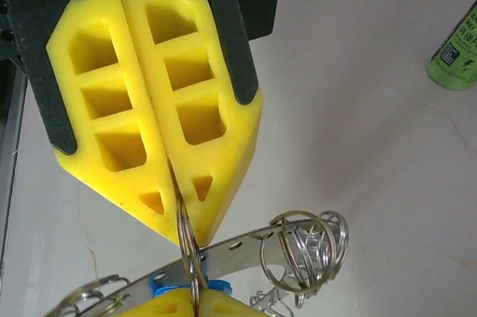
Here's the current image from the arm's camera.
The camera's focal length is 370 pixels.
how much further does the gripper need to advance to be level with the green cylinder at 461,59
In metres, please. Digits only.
0.300
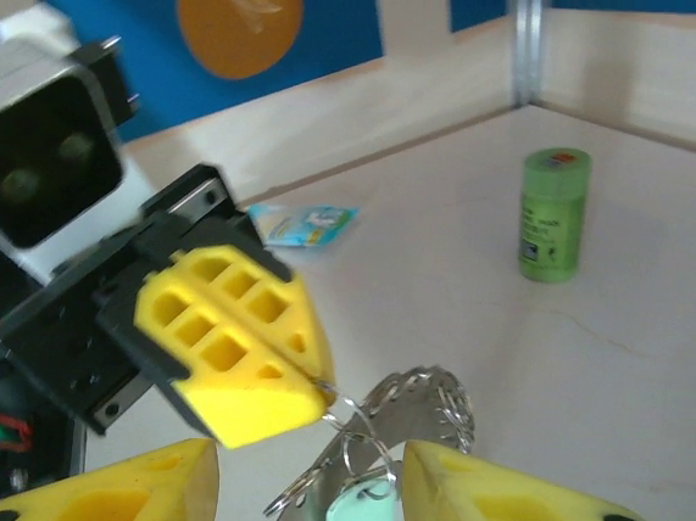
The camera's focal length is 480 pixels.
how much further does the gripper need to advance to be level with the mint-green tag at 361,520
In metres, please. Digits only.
0.028
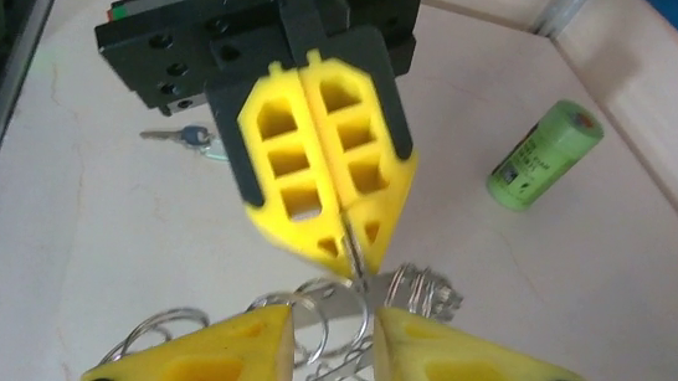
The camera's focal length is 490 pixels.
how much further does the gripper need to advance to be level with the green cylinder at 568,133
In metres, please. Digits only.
0.309
